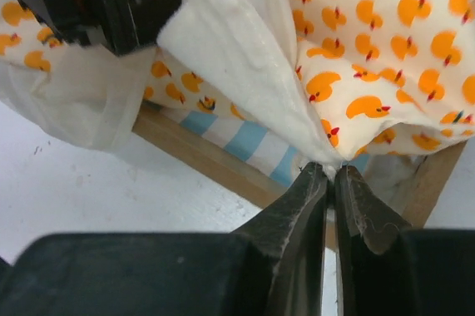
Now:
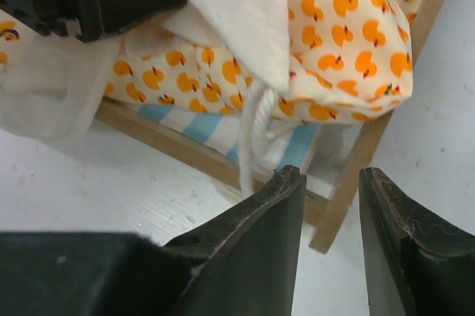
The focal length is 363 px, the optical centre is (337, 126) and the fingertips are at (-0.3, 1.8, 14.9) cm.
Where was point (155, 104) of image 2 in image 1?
[195, 111]
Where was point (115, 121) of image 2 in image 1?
[153, 136]
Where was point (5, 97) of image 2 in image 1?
[47, 107]
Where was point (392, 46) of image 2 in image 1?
[468, 66]
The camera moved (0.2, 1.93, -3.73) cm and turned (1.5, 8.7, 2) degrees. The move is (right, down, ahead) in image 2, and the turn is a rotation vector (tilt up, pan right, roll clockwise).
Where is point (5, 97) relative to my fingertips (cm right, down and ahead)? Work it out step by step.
Same point in image 1: (47, 107)
Lens distortion: small
Corrected for the turn = (47, 107) rotated by (-1.5, -8.7, -2) degrees = (-57, 127)
Disparity in x = -57 − 5 = -62 px
Pixels from centre = -57 − 337 = -394 px
Depth = (focal length × move right − pixels from centre × move ahead) ÷ disparity = (363 × 0.2 − (-394) × (-3.73)) ÷ (-62) = (72.6 − 1469.62) ÷ (-62) = -1397.02 ÷ (-62) = 22.5 cm
Right of the camera ≈ -21.0 cm
Down from the camera ≈ -1.8 cm
Offset = (right, down, depth) − fingertips = (-21.0, -1.8, 22.5) − (-0.3, 1.8, 14.9) = (-20.7, -3.6, 7.6) cm
Between the fingers? no
